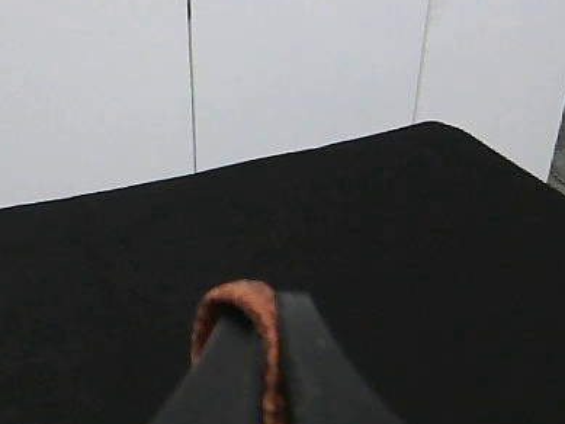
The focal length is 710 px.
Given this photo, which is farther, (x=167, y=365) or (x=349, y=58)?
(x=349, y=58)

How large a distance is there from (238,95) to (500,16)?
494 millimetres

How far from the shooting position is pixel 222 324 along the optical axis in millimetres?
105

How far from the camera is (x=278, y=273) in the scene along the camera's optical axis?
846 mm

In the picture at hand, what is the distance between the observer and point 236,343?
9.9 centimetres

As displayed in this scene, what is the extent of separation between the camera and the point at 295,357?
0.312 ft

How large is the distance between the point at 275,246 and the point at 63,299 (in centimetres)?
25.7

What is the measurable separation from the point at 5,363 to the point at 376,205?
50.3 centimetres

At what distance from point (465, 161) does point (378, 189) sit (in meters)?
0.16

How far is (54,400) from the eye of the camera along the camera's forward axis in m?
0.68

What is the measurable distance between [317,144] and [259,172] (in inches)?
5.79

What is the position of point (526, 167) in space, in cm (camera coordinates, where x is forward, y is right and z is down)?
(144.8, 48.7, -9.0)

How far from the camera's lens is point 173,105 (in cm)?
99.7

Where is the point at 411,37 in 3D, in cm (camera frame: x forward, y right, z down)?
(113.7, 20.7, -28.0)

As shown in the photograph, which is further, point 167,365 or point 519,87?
point 519,87

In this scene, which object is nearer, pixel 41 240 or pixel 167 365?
pixel 167 365

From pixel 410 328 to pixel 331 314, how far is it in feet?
0.28

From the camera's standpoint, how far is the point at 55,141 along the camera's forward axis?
95.0cm

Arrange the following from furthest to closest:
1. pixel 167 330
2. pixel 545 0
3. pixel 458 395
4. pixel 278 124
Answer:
pixel 545 0 > pixel 278 124 > pixel 167 330 > pixel 458 395

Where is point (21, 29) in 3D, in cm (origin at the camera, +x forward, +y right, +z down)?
(85.8, -31.9, -22.2)

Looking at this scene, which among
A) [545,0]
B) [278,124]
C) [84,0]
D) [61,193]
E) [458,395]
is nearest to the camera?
[458,395]

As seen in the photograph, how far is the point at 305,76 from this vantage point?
1.07 metres

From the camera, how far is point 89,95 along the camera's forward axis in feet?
3.07
